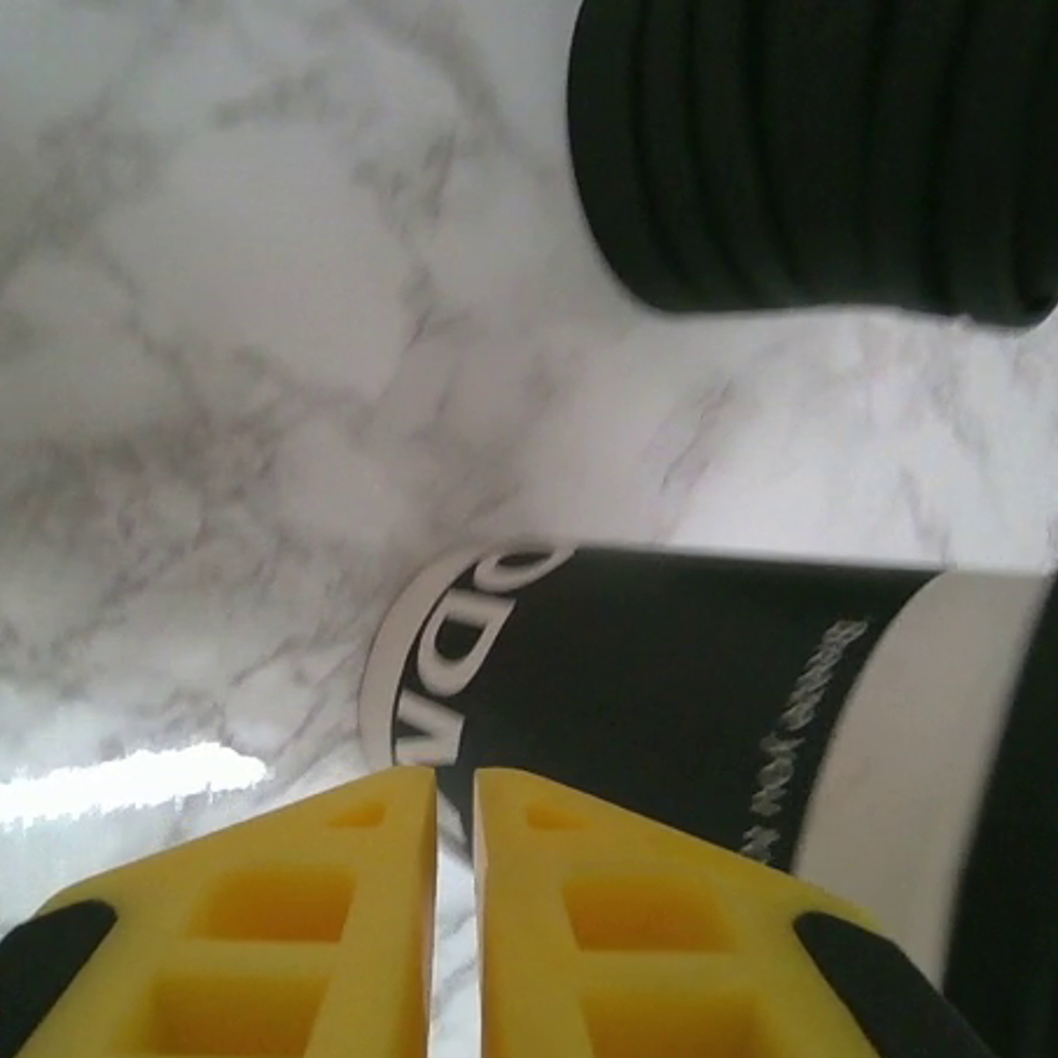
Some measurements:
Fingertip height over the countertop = 2.8 in
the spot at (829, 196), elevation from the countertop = 2.2 in
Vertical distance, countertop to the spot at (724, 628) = 2.8 in
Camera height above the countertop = 5.3 in
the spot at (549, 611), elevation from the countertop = 1.5 in
